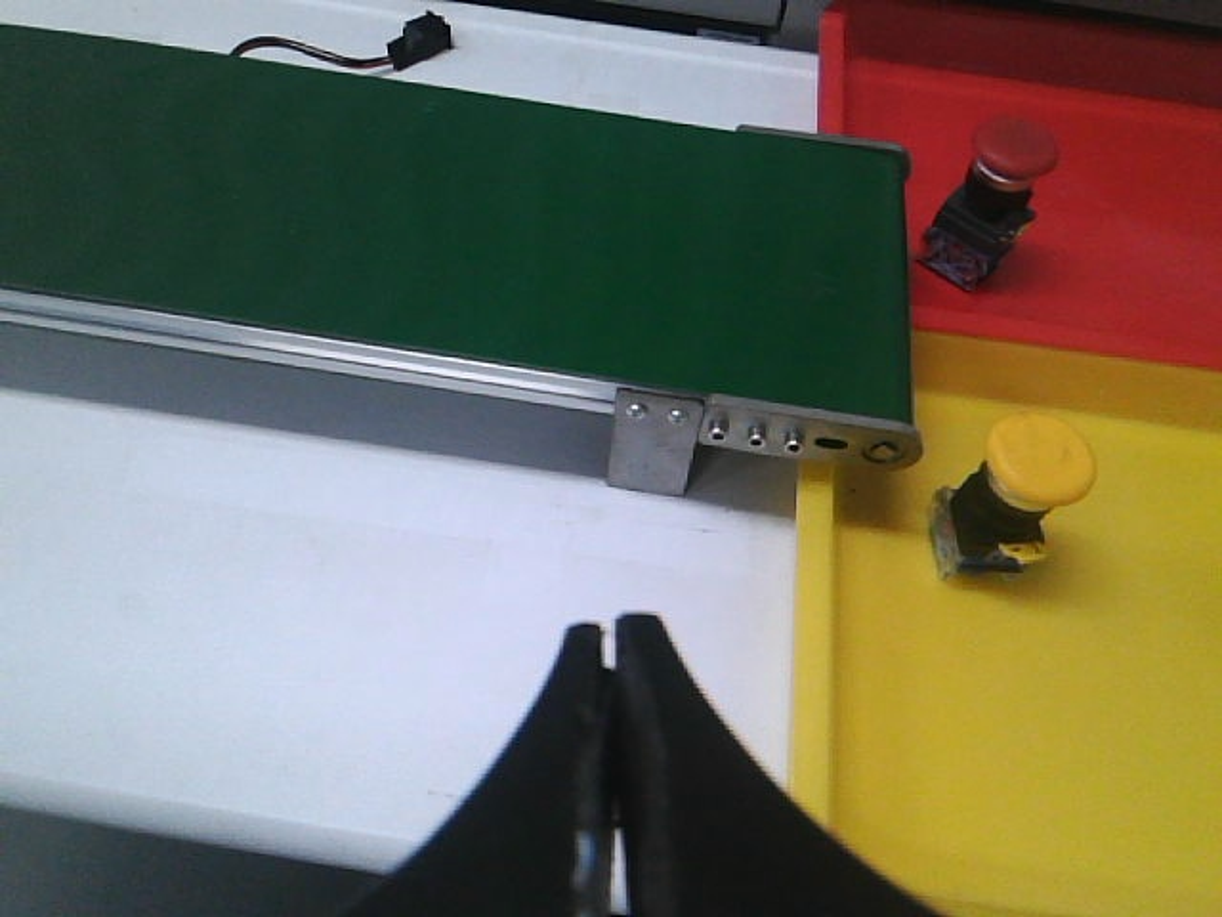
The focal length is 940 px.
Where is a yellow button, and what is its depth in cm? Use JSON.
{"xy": [1041, 467], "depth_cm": 32.8}
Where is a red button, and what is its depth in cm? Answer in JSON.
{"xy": [1016, 148], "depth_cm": 41.7}
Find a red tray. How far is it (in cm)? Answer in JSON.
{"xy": [1114, 272], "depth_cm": 48.4}
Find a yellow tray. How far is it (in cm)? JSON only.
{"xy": [1007, 740], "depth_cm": 34.9}
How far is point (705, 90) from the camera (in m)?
0.551
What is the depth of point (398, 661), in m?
0.356
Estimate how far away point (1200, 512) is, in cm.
40.8
